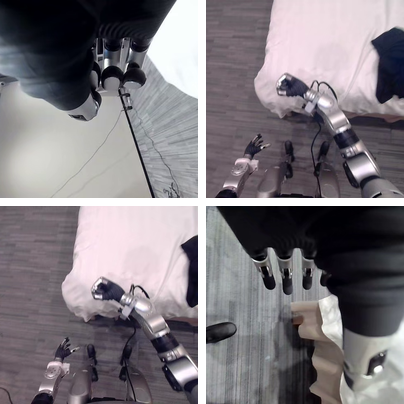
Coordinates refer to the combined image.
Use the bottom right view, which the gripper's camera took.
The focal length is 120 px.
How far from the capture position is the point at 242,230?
7.1cm

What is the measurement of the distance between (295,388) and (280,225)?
0.726 meters

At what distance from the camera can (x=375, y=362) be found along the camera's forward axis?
0.235ft

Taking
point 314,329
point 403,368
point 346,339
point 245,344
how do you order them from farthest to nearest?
point 245,344 → point 314,329 → point 403,368 → point 346,339

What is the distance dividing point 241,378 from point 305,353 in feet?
1.076

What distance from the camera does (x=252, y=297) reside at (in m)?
0.565

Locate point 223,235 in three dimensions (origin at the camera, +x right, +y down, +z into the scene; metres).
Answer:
(-0.351, -0.296, 0.529)

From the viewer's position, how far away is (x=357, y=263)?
0.166ft

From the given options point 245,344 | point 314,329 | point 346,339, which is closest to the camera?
point 346,339

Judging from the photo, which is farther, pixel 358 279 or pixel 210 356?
pixel 210 356

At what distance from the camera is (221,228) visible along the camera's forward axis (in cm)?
52.7

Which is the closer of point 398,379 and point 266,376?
point 398,379

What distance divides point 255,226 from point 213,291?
54.0cm

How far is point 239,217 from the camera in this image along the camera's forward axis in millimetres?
62

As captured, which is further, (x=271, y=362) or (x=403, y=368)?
(x=271, y=362)

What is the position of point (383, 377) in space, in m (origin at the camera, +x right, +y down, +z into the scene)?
(0.151, 0.140, 0.243)

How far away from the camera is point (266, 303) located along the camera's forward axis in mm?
596

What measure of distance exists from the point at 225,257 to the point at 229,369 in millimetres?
468

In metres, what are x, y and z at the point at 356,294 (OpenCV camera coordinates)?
(0.023, -0.005, 0.057)

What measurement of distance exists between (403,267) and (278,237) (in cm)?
6.3

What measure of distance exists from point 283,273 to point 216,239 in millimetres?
554

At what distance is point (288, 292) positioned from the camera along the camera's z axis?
173 millimetres

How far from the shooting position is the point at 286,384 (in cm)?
60.0
